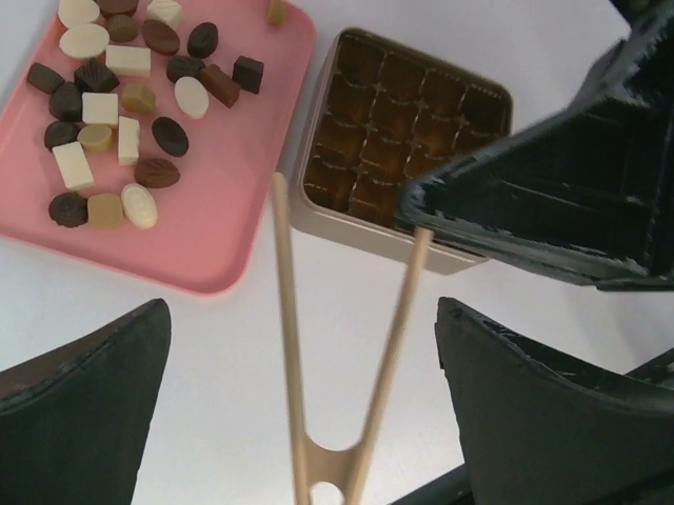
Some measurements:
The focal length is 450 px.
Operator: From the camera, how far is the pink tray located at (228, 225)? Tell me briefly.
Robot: I'd estimate 0.384 meters.
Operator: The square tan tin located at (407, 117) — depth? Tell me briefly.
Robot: 0.423 meters.
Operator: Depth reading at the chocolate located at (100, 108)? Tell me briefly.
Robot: Somewhere near 0.355 meters.
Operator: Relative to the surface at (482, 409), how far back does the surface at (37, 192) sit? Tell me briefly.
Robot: 0.229 meters, approximately.
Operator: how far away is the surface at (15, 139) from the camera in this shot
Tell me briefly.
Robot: Roughly 0.344 meters from the viewpoint.
